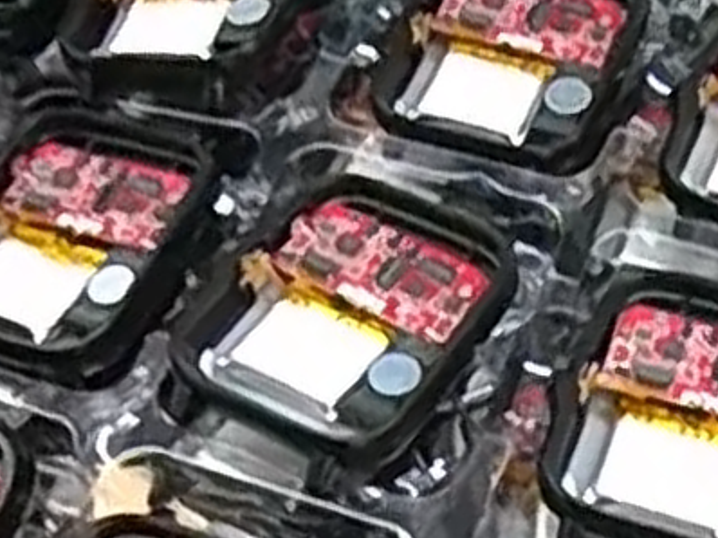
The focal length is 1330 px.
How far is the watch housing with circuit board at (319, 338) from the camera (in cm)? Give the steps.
Endpoints: (355, 175), (181, 421)
Physical size ≈ 4.3 cm
Size in the image = √((355 - 181)² + (421 - 175)²) = 301 px
Distance = focal length × physical size / size in the image = 1330 × 4.3 / 301 = 19.0 cm
